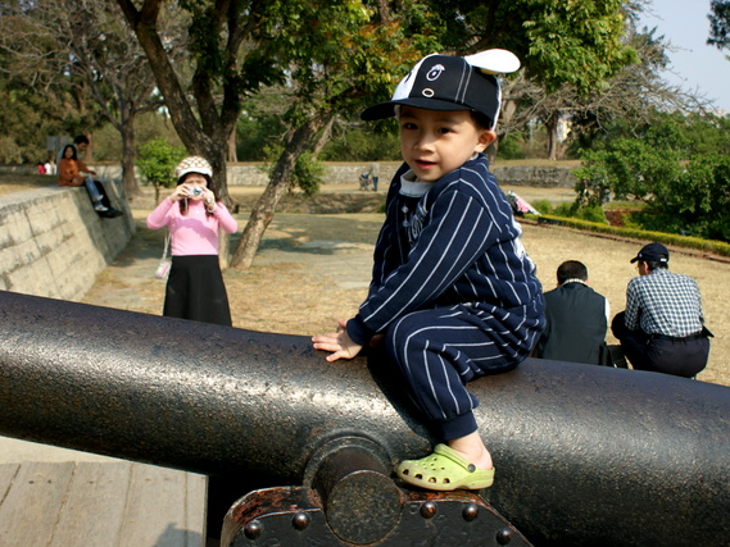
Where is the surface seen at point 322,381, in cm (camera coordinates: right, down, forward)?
(-9, 22, 186)

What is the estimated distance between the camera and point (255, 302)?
10284 millimetres

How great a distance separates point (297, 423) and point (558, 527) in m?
0.60

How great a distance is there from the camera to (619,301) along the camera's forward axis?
1107 centimetres

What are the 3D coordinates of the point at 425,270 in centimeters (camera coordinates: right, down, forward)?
(12, -1, 181)

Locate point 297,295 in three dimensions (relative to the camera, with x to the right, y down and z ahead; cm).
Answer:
(-83, 27, 1093)

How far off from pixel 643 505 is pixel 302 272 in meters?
11.3

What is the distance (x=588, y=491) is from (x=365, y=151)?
47017 millimetres

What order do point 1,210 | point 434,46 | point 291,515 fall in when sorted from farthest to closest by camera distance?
point 434,46, point 1,210, point 291,515

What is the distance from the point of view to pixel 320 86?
42.0 feet

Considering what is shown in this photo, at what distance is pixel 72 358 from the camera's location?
184cm

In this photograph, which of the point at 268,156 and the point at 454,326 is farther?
the point at 268,156

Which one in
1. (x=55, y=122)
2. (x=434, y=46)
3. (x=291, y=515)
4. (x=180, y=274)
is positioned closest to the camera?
(x=291, y=515)

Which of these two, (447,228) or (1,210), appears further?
(1,210)

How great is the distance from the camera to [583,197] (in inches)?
941

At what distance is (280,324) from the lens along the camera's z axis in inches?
353

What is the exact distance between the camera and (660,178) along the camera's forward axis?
2124 cm

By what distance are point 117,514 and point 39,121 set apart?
121 ft

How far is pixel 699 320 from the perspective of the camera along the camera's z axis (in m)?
5.09

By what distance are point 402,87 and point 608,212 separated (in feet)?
75.0

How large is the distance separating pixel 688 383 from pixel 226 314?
185 inches

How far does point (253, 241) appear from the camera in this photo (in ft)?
44.0

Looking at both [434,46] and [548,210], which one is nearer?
[434,46]
